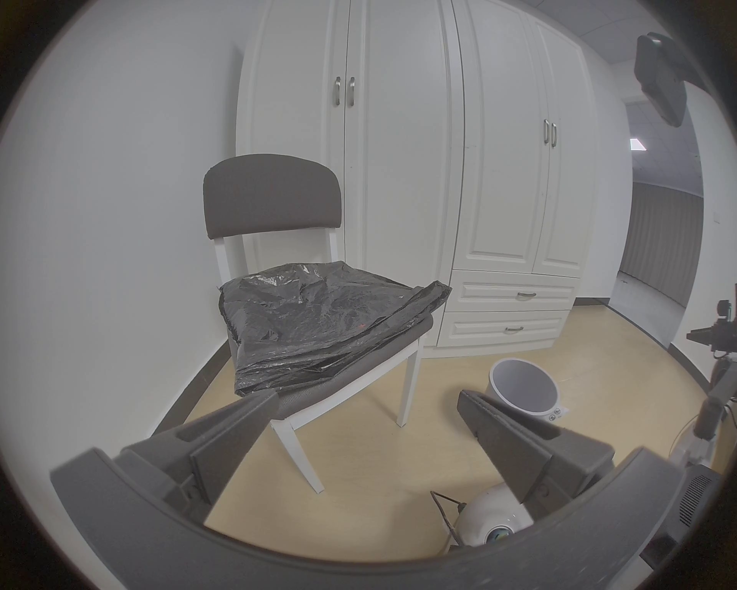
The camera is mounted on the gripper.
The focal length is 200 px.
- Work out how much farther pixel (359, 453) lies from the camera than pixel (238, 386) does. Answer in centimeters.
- Approximately 34.8 centimeters.
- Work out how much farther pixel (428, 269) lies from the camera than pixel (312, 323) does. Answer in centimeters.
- Approximately 37.3 centimeters.
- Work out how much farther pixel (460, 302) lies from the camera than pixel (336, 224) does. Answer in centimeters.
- Approximately 17.2 centimeters.
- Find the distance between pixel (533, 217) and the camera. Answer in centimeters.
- Approximately 62.0 centimeters.
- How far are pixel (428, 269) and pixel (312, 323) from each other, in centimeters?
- Approximately 51.8 centimeters.
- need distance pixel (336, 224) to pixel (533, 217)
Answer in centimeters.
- Approximately 76.9 centimeters.
